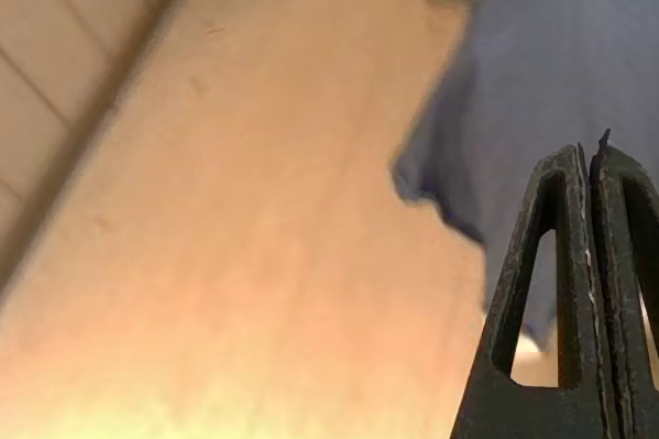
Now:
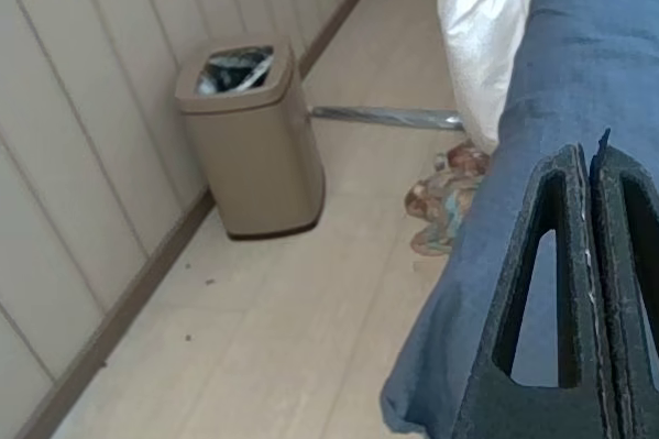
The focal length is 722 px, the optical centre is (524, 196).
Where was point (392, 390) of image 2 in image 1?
[403, 161]
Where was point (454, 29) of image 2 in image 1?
out of view
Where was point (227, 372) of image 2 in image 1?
[238, 122]
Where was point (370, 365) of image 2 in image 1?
[381, 121]
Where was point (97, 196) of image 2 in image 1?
out of view
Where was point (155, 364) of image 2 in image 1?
[166, 111]
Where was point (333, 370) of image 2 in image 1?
[345, 124]
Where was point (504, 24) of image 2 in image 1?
out of view
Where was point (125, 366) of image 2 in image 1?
[137, 112]
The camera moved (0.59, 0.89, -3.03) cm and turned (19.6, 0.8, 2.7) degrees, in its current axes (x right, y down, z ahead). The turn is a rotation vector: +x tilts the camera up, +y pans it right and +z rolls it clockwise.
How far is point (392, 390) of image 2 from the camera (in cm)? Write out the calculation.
In image 1: (403, 161)
Lens distortion: small
Corrected for the turn = (403, 161) rotated by (-19.6, -0.8, -2.7) degrees = (391, 421)
Disparity in y = 421 − 390 = 31 px
Pixels from centre = 421 − 196 = 225 px
Depth = (focal length × move down − pixels from centre × move ahead) / disparity = (722 × 0.89 − 225 × (-3.03)) / 31 = (642.58 − (-681.75)) / 31 = 1324.33 / 31 = 42.7 cm
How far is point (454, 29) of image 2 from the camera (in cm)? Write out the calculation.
In image 1: out of view, so can't triangulate
Depth by eye ≈ 94.9 cm
